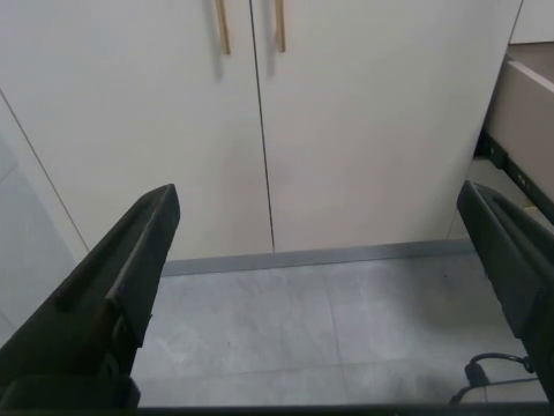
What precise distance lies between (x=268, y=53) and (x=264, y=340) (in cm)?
58.2

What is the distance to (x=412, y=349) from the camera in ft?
2.619

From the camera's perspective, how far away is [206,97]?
62.2 cm

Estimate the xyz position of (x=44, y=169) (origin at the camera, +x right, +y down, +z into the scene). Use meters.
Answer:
(-0.411, -0.068, 0.693)

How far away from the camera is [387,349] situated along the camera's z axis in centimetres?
80.3

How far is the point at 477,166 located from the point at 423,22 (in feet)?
1.032

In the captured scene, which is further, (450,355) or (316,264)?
(316,264)

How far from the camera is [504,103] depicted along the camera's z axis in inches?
24.87

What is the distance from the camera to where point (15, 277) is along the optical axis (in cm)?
66.0

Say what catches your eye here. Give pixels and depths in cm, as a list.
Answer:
- cabinet doors (260, 116): 64.7 cm

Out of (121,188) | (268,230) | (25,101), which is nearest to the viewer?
(25,101)

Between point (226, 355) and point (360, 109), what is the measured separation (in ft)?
1.863

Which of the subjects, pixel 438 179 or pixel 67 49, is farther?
pixel 438 179

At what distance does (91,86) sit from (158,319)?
20.90 inches

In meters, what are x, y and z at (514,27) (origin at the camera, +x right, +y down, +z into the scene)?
(0.361, -0.275, 0.567)

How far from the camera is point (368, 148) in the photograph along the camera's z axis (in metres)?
0.699

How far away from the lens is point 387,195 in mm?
775

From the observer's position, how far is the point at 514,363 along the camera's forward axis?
2.476 feet
